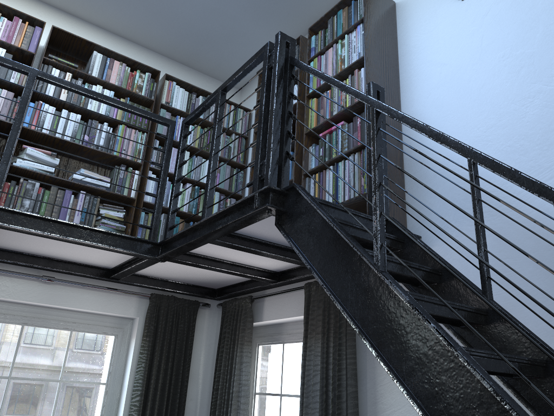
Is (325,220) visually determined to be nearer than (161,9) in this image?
Yes

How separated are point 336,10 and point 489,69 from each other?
1.24 metres

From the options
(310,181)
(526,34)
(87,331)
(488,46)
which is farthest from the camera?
(87,331)

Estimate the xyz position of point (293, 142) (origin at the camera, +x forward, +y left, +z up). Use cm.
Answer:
(318, -11, 31)

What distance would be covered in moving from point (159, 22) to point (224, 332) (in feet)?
8.40

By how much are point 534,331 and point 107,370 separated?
2.86m

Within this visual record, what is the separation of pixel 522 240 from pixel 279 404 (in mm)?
2011

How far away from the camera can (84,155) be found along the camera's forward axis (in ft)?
11.6

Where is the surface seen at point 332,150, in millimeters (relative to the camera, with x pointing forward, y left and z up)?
(2853, -330, 225)

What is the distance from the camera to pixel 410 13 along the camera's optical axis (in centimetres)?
300

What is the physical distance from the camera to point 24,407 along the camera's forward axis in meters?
3.12

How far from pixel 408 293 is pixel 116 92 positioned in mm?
3034

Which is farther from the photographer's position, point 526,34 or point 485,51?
point 485,51

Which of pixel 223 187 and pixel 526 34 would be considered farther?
pixel 223 187

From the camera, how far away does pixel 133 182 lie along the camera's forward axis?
359 centimetres

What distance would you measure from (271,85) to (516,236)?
1.28 m

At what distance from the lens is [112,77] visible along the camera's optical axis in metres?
3.74

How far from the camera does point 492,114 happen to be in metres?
2.30

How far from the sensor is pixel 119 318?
3.62m

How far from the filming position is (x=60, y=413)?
3232 mm

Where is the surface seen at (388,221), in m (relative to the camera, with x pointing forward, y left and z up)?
(2.27, -0.53, -0.16)

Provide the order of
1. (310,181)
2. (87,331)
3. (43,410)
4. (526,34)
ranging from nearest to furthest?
(526,34) → (310,181) → (43,410) → (87,331)

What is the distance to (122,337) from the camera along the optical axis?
11.7ft
